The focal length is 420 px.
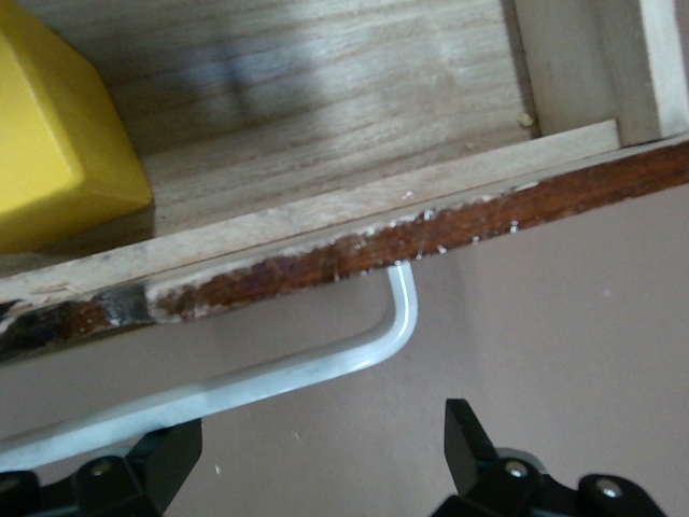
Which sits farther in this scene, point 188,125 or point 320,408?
point 320,408

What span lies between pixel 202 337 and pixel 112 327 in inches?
7.19

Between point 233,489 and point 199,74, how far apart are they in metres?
0.25

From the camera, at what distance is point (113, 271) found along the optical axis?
4.24 inches

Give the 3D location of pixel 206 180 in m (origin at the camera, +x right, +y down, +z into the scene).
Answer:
(-0.053, -0.031, 0.155)

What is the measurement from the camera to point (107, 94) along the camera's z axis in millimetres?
151

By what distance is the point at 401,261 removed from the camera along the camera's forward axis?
0.309 ft

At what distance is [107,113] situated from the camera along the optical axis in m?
0.14

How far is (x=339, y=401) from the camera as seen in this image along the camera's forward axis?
27.7cm

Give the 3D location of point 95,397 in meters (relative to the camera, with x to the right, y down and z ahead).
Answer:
(-0.159, 0.085, 0.260)

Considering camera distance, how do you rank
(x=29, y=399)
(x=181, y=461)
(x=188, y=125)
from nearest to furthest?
(x=181, y=461), (x=188, y=125), (x=29, y=399)

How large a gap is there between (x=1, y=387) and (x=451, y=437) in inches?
10.74

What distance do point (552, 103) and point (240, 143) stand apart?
11.7cm

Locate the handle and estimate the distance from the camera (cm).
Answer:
[270, 377], 13.0 cm

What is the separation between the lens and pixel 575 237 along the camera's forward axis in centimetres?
29.0

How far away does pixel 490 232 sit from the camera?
96 mm

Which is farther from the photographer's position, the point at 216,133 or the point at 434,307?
the point at 434,307

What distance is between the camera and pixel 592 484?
9.7 cm
